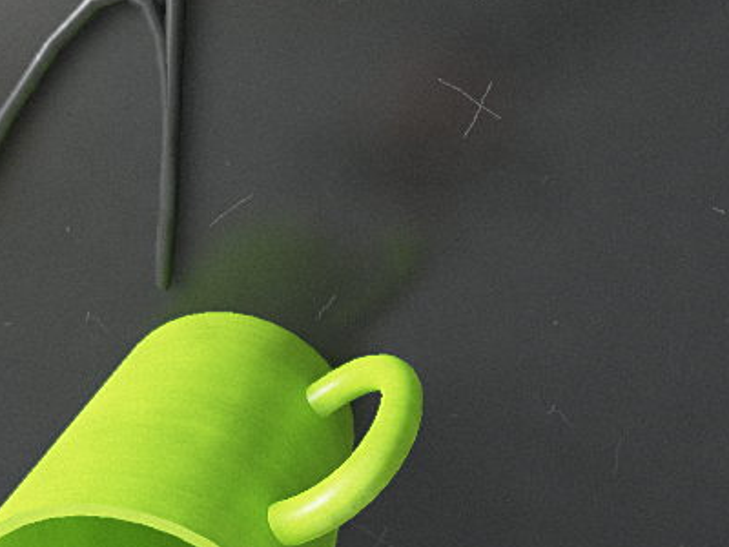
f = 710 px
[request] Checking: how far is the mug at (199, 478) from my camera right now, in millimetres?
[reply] 152 millimetres from the camera.
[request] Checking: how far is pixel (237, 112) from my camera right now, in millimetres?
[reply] 203 millimetres from the camera.
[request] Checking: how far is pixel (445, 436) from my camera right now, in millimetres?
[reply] 236 millimetres from the camera.
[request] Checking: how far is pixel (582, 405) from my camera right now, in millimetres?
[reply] 227 millimetres from the camera.
